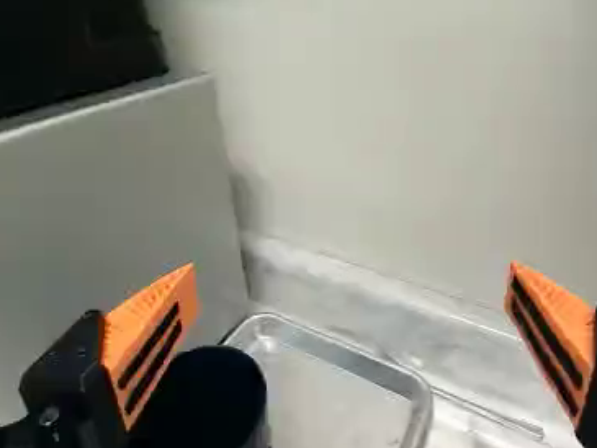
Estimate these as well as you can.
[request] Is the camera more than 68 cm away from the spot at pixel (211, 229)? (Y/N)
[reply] N
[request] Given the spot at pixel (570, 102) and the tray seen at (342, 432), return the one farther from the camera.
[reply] My answer is the tray seen at (342, 432).
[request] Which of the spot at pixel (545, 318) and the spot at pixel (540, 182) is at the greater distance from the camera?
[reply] Looks like the spot at pixel (540, 182).
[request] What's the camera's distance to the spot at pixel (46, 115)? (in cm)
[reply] It's roughly 26.4 cm from the lens.
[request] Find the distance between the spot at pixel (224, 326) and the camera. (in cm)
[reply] Maybe 47.7 cm.
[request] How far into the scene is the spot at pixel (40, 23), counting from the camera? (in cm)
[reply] Looks like 26.0 cm.
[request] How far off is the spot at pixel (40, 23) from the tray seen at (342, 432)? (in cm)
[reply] ~42.5 cm
